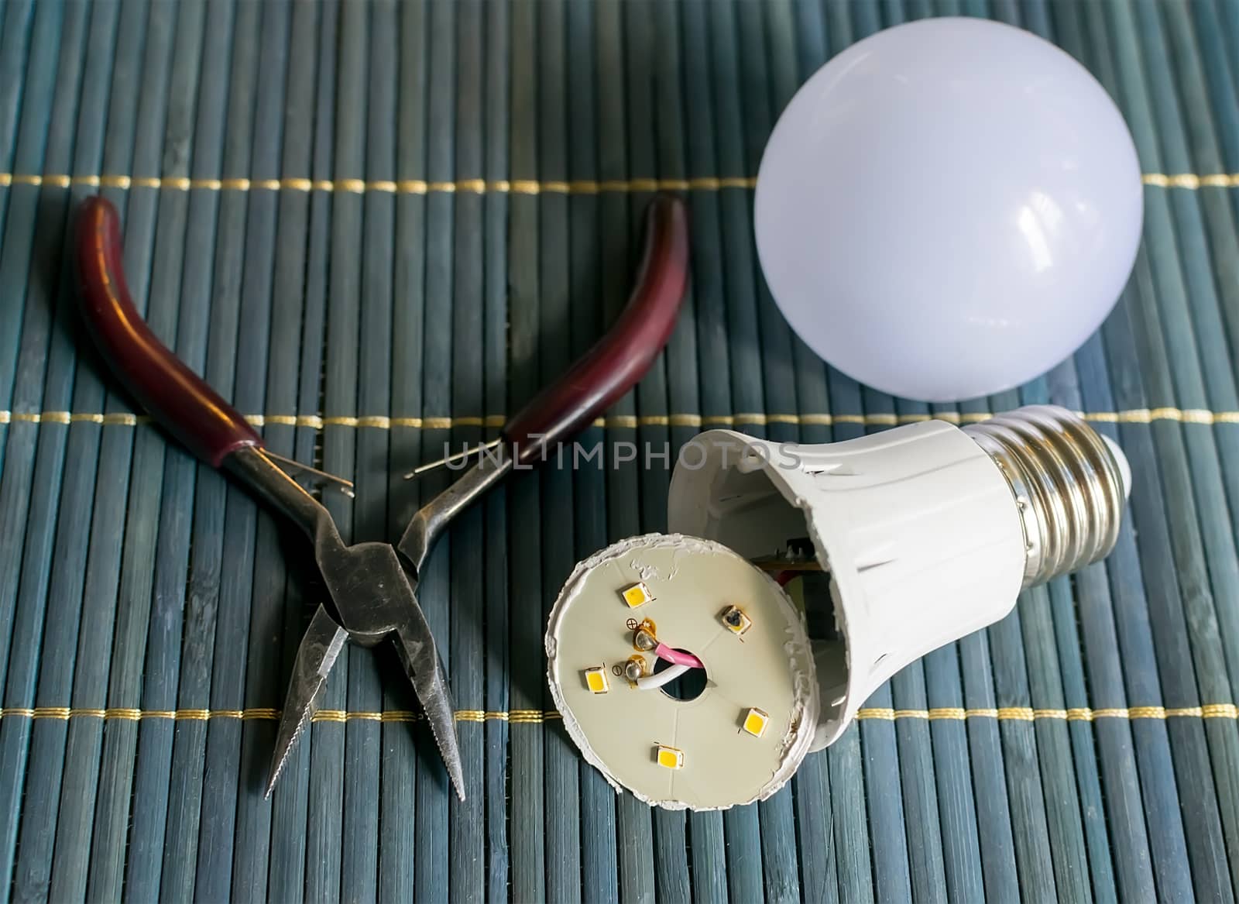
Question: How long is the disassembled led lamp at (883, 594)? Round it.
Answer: approximately 0.09 meters

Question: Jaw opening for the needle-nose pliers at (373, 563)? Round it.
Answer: approximately 0.11 meters

